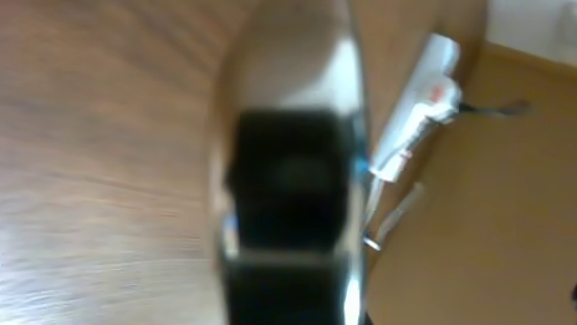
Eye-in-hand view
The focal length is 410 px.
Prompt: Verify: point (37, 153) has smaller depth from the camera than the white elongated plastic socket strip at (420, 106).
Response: Yes

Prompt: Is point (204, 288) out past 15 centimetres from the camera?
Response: Yes

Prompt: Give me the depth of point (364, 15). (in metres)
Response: 0.338 metres

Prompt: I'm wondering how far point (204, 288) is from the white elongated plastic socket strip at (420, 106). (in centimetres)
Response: 35.3 centimetres

